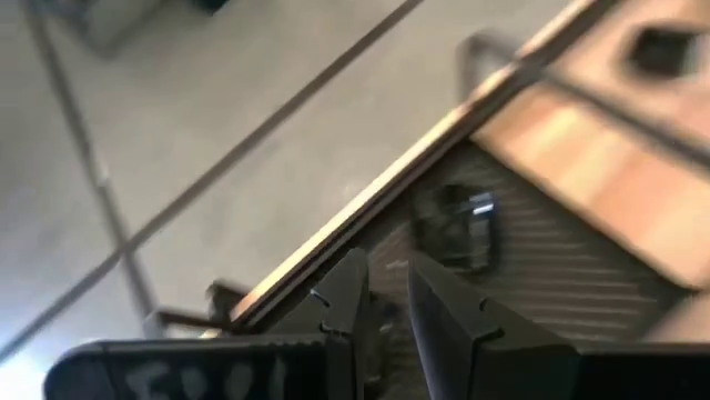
the spot at pixel [635, 52] camera depth: 0.373 meters.
the spot at pixel [77, 47] distance from lens: 2.585 meters.
distance the spot at pixel [272, 227] to the spot at pixel [635, 52]: 1.286 meters.
the spot at pixel [272, 227] vs the spot at pixel [616, 185] closest: The spot at pixel [616, 185].
depth separation the spot at pixel [550, 31] to the spot at pixel [39, 331]: 1.209 meters.
the spot at pixel [39, 331]–the spot at pixel [630, 117] distance: 2.240 meters.
point-to-point distance the spot at pixel [616, 185]–the spot at pixel [550, 31]: 0.197 meters.
the spot at pixel [630, 117] observed depth: 0.357 meters.
